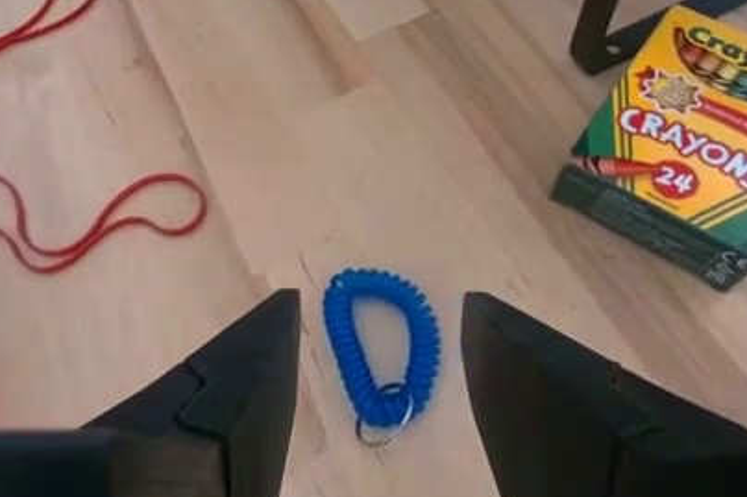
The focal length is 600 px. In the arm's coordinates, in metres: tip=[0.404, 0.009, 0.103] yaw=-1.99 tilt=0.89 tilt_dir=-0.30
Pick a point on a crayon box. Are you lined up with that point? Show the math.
Crayon box: pixel (699, 145)
Spot straight below the gripper: (412, 427)
Offset right in the picture ≈ 0.110 m
Offset up in the picture ≈ 0.090 m
Picture right, in the arm's axes = (cos(yaw), sin(yaw)) = (cos(-1.99), sin(-1.99)) = (-0.407, -0.913)
Picture up, in the arm's axes = (-sin(yaw), cos(yaw)) = (0.913, -0.407)
Move = offset right × picture right + offset up × picture up = 0.110 × (-0.407, -0.913) + 0.090 × (0.913, -0.407) = (0.037, -0.137) m
Target = tip + move = (0.404, 0.009) + (0.037, -0.137) = (0.441, -0.128) m
Length of the move = √(0.037² + (-0.137)²) = 0.142 m
Lined up (within 0.02 m)? 0.142 ≥ 0.02, so no
